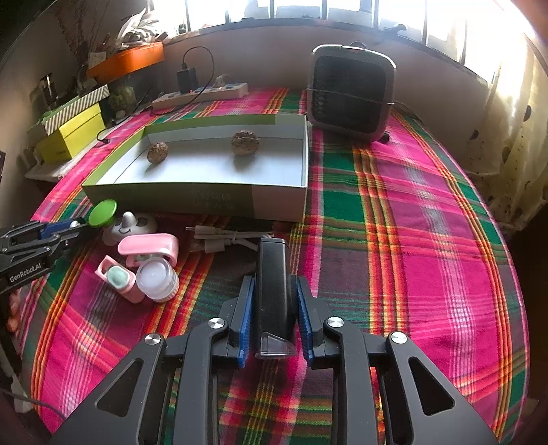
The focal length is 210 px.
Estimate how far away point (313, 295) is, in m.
0.128
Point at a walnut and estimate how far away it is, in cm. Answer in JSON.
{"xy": [244, 141], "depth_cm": 21.2}
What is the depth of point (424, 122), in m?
0.434
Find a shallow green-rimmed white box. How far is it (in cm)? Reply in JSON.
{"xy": [202, 155], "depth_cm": 23.8}
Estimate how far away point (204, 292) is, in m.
0.130
